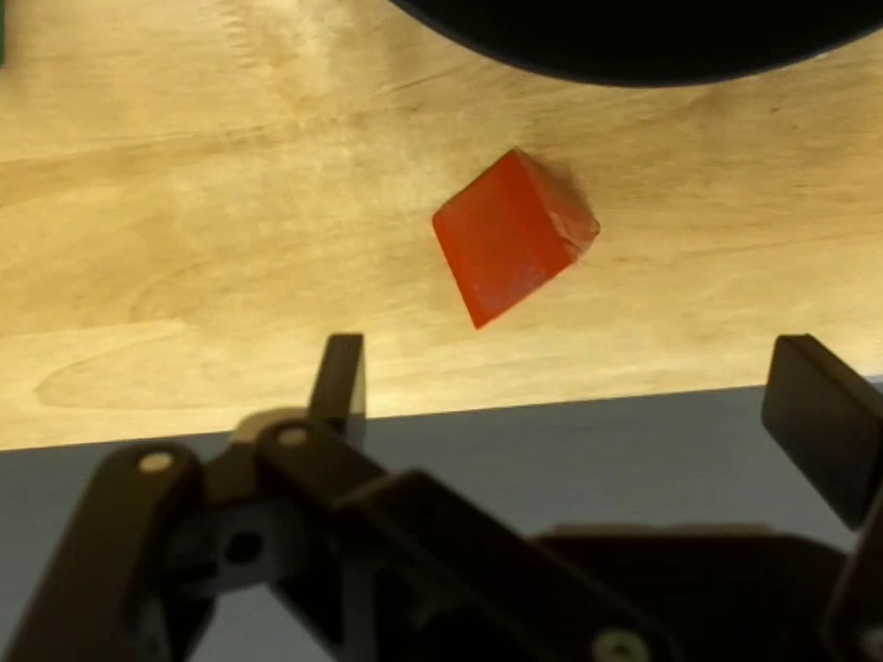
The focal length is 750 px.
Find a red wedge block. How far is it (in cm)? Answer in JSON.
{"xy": [502, 238], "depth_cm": 23.7}
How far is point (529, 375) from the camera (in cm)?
31.4
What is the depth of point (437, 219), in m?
0.257
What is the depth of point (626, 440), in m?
0.341
